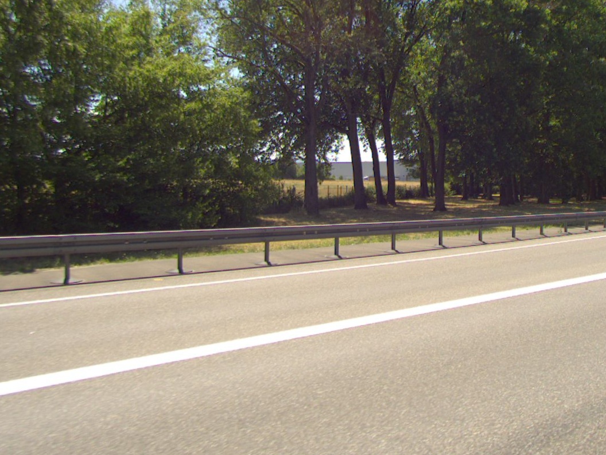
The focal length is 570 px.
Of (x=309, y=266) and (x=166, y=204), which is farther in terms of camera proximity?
(x=166, y=204)

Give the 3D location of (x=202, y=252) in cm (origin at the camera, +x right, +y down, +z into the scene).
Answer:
(-260, 62, 1535)

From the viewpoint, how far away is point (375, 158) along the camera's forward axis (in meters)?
46.4

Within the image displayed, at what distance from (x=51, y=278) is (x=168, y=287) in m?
2.44

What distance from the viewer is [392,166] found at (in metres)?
45.3

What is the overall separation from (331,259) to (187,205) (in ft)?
28.6

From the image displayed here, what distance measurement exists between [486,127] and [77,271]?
27.7 metres

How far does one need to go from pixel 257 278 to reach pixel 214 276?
836mm

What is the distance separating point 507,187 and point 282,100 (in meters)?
21.3

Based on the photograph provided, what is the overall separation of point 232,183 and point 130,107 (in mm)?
5943

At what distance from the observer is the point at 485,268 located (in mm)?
10722

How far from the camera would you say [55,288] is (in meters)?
9.23

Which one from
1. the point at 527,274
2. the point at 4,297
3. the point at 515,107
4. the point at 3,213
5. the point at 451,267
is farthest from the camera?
the point at 515,107

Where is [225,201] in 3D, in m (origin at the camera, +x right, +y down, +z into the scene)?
(-2.99, -1.00, 22.93)

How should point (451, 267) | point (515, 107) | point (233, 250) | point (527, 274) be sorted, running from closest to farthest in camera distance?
point (527, 274) < point (451, 267) < point (233, 250) < point (515, 107)

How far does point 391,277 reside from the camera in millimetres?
9803

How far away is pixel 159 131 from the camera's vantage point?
59.5ft

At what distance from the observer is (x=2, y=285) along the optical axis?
9587 millimetres

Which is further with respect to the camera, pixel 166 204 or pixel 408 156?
pixel 408 156

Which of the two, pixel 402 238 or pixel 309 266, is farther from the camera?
pixel 402 238

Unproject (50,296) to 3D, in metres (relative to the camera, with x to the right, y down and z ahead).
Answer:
(-3.49, 0.91, 8.43)

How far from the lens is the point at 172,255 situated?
13675 millimetres

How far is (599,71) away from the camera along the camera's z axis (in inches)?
1560
